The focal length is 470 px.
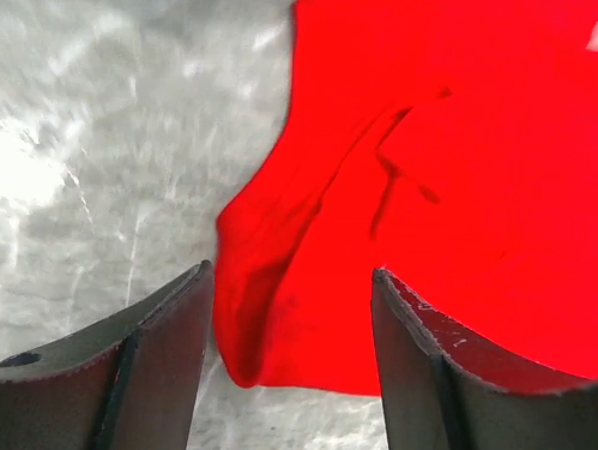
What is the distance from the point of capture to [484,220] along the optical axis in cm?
33.8

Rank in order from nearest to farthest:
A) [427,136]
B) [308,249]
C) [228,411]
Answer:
[228,411] < [308,249] < [427,136]

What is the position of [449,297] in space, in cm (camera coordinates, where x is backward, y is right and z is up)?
(-31.6, 10.2, -4.9)

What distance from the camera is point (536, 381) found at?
2.53 inches

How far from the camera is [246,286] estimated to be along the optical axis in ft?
0.785

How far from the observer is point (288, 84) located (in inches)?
10.27

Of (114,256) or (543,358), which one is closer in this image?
(114,256)

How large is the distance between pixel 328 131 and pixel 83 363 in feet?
0.711

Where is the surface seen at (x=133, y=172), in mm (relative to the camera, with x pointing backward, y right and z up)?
(-216, -76, 24)

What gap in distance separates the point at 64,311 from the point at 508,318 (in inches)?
11.79

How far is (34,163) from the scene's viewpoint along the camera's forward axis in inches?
7.69

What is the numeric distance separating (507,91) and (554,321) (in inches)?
7.53

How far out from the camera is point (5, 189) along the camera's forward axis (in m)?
0.190

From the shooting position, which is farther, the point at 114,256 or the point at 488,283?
the point at 488,283

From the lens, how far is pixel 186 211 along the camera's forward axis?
0.748ft

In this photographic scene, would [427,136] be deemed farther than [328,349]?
Yes

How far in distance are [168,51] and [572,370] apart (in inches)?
15.76

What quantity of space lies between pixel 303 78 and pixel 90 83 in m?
0.112

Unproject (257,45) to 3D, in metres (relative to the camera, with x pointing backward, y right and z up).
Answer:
(-0.251, -0.022, 0.096)

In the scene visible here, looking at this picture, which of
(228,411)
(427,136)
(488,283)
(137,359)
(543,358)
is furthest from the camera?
(543,358)

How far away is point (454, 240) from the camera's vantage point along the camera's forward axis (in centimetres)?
31.9

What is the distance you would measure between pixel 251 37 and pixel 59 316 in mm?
165

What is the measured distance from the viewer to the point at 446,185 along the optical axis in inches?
12.44
